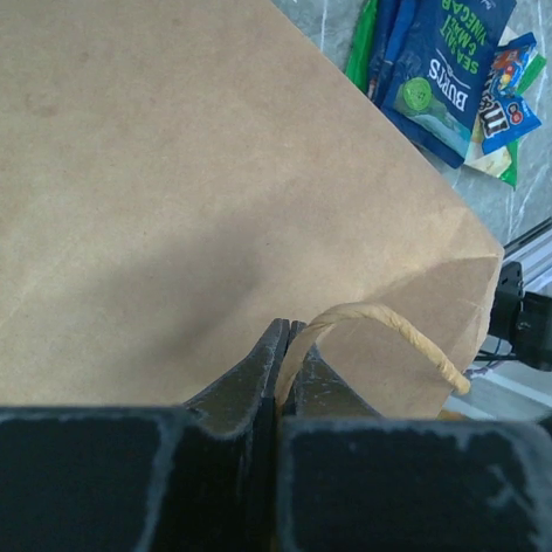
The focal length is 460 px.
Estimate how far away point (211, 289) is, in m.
0.161
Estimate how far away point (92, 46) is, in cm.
18.1
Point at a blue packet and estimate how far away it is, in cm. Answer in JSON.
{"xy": [506, 118], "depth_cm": 50.6}
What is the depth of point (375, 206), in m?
0.198
